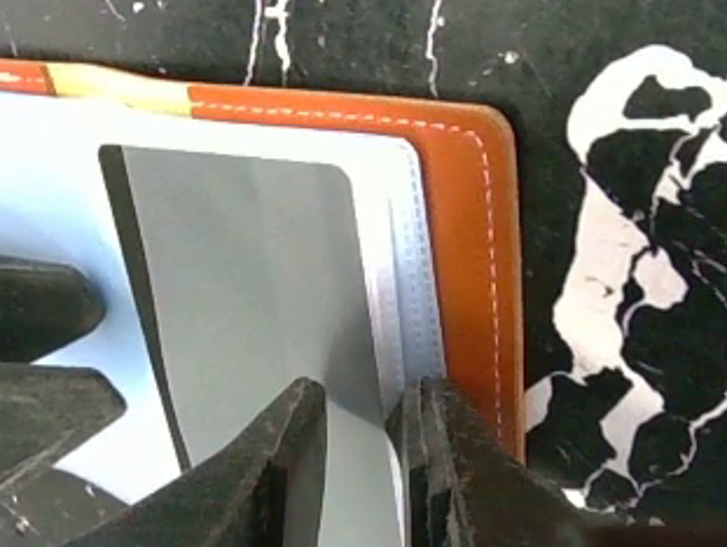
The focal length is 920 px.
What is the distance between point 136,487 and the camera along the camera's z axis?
236mm

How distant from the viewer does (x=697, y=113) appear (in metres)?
0.110

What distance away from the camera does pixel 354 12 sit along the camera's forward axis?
0.443ft

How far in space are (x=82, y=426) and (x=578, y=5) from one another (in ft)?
0.383

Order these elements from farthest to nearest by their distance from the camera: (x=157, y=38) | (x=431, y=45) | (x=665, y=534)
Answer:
(x=157, y=38), (x=431, y=45), (x=665, y=534)

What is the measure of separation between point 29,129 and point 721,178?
0.451 ft

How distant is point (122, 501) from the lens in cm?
24.5

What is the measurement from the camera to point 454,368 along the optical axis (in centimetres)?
14.7

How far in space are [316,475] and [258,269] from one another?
0.041 m

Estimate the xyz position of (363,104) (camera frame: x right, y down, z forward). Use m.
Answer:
(0.000, -0.025, 0.137)

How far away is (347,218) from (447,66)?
0.098ft

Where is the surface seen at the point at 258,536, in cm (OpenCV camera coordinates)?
(-1.0, 2.5, 8.6)

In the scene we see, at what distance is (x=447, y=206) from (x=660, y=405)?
42mm

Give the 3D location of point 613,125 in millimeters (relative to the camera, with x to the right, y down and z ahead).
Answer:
(32, -19, 117)

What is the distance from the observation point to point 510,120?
0.126 metres

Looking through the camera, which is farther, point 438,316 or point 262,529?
point 438,316

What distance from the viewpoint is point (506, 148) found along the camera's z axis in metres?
0.127

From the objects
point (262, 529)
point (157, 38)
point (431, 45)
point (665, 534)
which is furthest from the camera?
point (157, 38)

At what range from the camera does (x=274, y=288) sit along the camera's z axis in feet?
0.537

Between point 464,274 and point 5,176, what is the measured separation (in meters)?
0.115

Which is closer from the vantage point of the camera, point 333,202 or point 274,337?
point 333,202

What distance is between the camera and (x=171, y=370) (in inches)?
7.75
